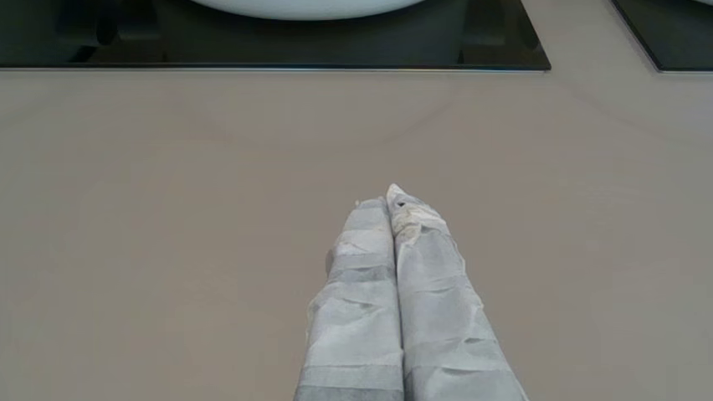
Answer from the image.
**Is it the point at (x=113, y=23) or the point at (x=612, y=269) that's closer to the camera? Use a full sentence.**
In the depth comparison of the point at (x=113, y=23) and the point at (x=612, y=269), the closer one is the point at (x=612, y=269).

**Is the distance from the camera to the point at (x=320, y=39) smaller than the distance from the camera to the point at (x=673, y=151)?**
no

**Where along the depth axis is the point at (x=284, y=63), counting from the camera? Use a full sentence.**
Along the camera's viewing axis, the point at (x=284, y=63) is 40.8 centimeters out.

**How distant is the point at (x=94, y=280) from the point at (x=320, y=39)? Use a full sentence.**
The distance separating the point at (x=320, y=39) and the point at (x=94, y=280) is roughly 25.1 centimeters.

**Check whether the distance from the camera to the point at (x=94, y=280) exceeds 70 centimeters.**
no

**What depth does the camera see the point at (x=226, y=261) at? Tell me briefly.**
The point at (x=226, y=261) sits 28.7 centimeters from the camera.

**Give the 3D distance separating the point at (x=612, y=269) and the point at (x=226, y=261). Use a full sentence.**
The distance from the point at (x=612, y=269) to the point at (x=226, y=261) is 20.8 centimeters.

